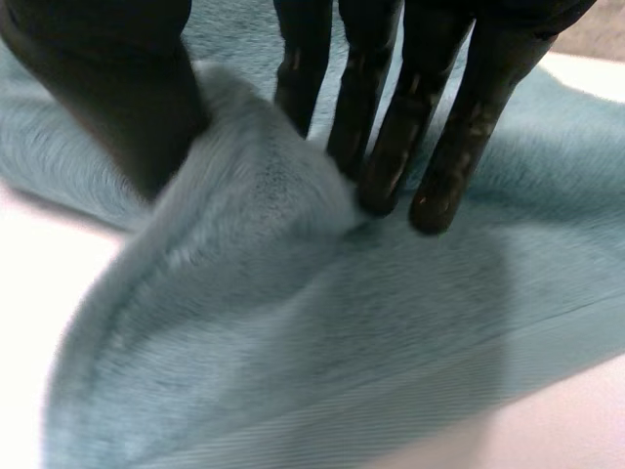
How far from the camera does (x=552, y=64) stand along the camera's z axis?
0.539 meters

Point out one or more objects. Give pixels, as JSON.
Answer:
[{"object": "towel", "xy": [265, 205]}]
